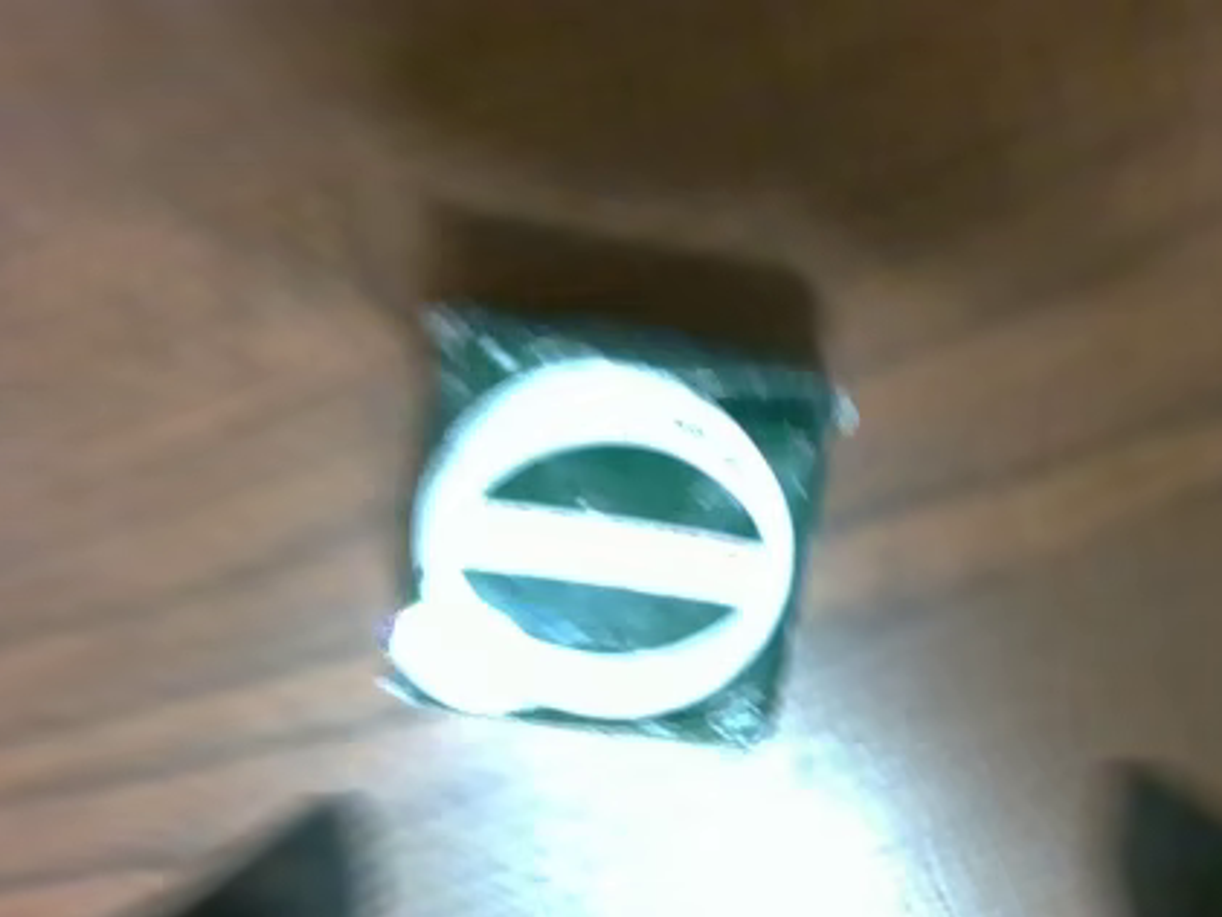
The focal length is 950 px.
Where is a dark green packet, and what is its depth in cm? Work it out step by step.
Pixel: (619, 491)
Edges: (415, 501), (804, 552)
Apparent size = √((804 − 415)² + (552 − 501)²) = 392 px
Actual size ≈ 5.8 cm
Distance from the camera = focal length × actual size / apparent size = 950 × 5.8 / 392 = 14.1 cm
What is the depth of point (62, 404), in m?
0.15
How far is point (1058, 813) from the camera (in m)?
0.19
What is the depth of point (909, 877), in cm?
19.2
